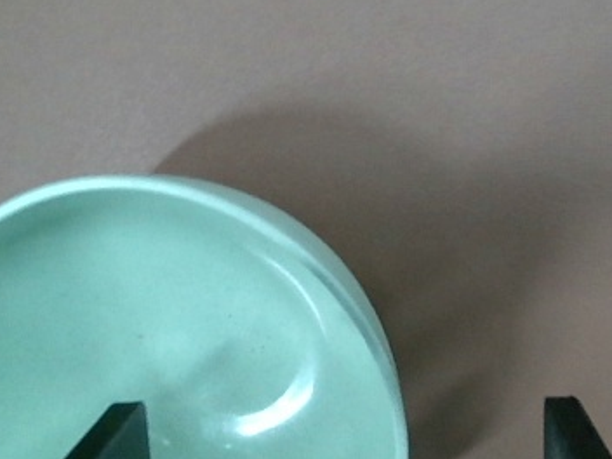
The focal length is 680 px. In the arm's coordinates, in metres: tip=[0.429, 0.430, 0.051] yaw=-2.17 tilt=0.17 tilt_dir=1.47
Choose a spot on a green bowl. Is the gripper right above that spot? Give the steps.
Green bowl: pixel (146, 334)
Spot straight below the gripper: (370, 351)
Error right in the image ≈ -0.068 m
Error up in the image ≈ 0.001 m
Image right, in the arm's axes = (cos(yaw), sin(yaw)) = (cos(-2.17), sin(-2.17)) = (-0.564, -0.826)
Image up, in the arm's axes = (-sin(yaw), cos(yaw)) = (0.826, -0.564)
Move = error right × image right + error up × image up = -0.068 × (-0.564, -0.826) + 0.001 × (0.826, -0.564) = (0.039, 0.056) m
Goal = tip + move = (0.429, 0.430) + (0.039, 0.056) = (0.468, 0.486) m
Distance to move = √(0.039² + 0.056²) = 0.068 m
Lined up (within 0.02 m)? 0.068 ≥ 0.02, so no
